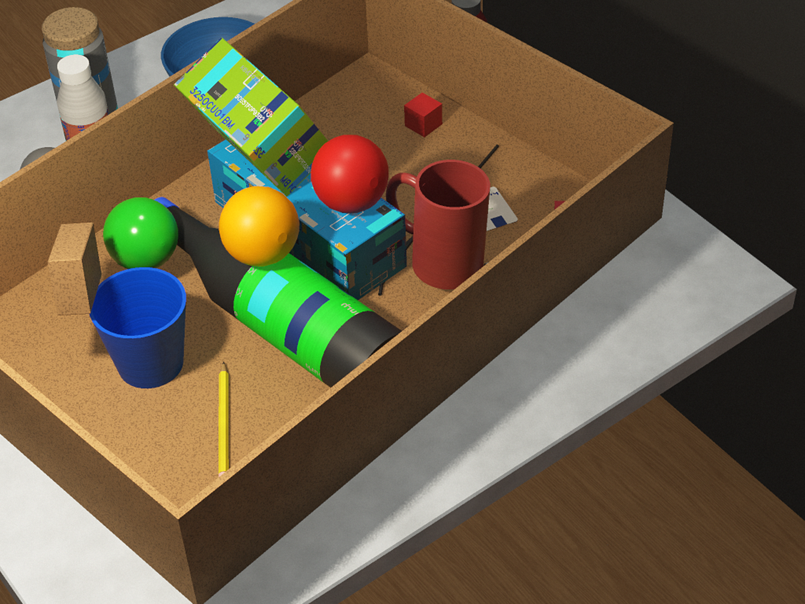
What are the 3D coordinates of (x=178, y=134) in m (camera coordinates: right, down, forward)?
(-0.221, -0.165, 1.564)

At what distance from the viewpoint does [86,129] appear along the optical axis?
1.474 metres

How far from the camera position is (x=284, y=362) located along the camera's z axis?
142.5 centimetres

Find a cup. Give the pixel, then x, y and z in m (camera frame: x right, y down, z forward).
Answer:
(140,314), at (-0.235, 0.011, 1.425)

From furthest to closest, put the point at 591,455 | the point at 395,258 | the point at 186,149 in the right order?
the point at 591,455
the point at 186,149
the point at 395,258

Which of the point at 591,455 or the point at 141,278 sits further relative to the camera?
the point at 591,455

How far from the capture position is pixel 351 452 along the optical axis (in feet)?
4.310

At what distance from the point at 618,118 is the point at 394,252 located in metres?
0.248

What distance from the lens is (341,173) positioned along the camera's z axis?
55.10 inches

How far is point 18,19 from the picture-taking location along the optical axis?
2846 millimetres

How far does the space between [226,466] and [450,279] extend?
0.275 metres

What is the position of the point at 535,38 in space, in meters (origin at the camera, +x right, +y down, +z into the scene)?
(0.172, -0.339, 2.042)

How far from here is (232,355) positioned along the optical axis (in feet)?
4.700

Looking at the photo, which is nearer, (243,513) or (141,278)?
(243,513)

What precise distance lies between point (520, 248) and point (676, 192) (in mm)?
642

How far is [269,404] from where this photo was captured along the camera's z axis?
139.2 cm

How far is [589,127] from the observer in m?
1.534

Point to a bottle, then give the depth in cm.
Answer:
(286,304), 137.7 cm

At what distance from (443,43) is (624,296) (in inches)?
13.48
